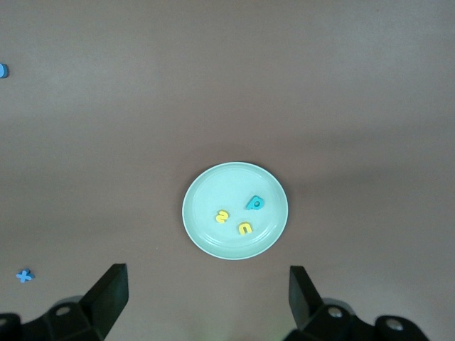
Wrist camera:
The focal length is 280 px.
Query: How far are the tips of the gripper jaws from the blue plate located at <234, 209>? A rough figure will do. Don't use digits.
Result: Thirty-seven centimetres.
